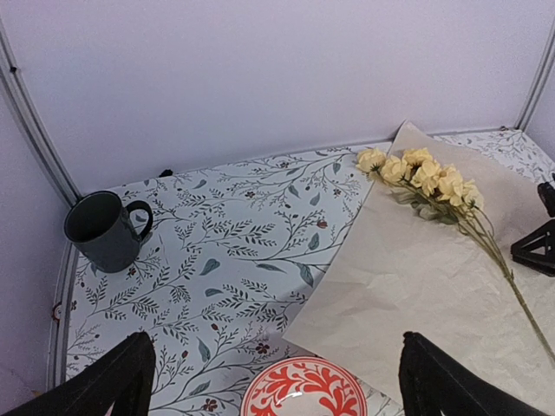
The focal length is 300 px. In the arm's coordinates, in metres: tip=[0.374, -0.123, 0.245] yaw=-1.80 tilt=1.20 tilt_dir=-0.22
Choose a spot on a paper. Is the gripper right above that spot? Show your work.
Paper: at (405, 273)
Spot straight below the gripper: (277, 403)
Error right in the image ~ 0.174 m
Error up in the image ~ 0.159 m
Image right, in the arm's axes = (cos(yaw), sin(yaw)) = (cos(-1.80), sin(-1.80)) = (-0.227, -0.974)
Image up, in the arm's axes = (-sin(yaw), cos(yaw)) = (0.974, -0.227)
Move = error right * image right + error up * image up = 0.174 * (-0.227, -0.974) + 0.159 * (0.974, -0.227) = (0.115, -0.206) m
Target = tip + move = (0.374, -0.123) + (0.115, -0.206) = (0.489, -0.329) m
Length of the move = sqrt(0.115**2 + (-0.206)**2) = 0.236 m
Lined up (within 0.02 m)? 0.236 >= 0.02, so no
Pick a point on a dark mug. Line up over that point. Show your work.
Dark mug: at (101, 214)
Spot straight below the gripper: (277, 403)
Error right in the image ~ -0.255 m
Error up in the image ~ 0.220 m
Image right, in the arm's axes = (cos(yaw), sin(yaw)) = (cos(-1.80), sin(-1.80)) = (-0.227, -0.974)
Image up, in the arm's axes = (-sin(yaw), cos(yaw)) = (0.974, -0.227)
Move = error right * image right + error up * image up = -0.255 * (-0.227, -0.974) + 0.220 * (0.974, -0.227) = (0.272, 0.198) m
Target = tip + move = (0.374, -0.123) + (0.272, 0.198) = (0.646, 0.075) m
Length of the move = sqrt(0.272**2 + 0.198**2) = 0.336 m
Lined up before moving (within 0.02 m)? 0.336 >= 0.02, so no
